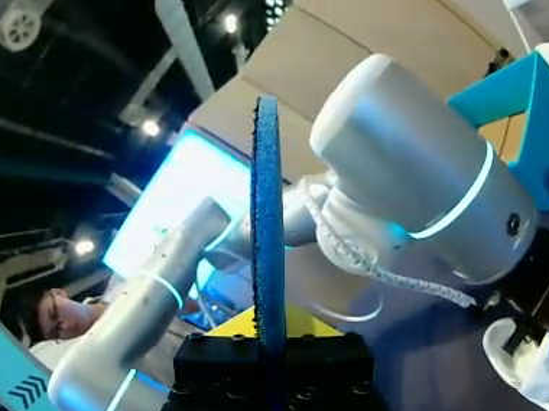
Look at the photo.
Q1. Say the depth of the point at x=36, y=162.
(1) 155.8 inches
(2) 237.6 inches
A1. 1

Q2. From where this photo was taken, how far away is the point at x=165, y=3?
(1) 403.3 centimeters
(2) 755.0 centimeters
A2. 1

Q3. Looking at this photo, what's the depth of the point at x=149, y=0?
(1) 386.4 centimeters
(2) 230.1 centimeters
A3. 1

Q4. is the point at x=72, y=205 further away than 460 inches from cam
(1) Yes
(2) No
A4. 2

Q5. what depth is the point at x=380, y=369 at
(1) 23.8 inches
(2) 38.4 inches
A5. 1

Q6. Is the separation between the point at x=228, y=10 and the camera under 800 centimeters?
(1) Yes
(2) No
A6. 1

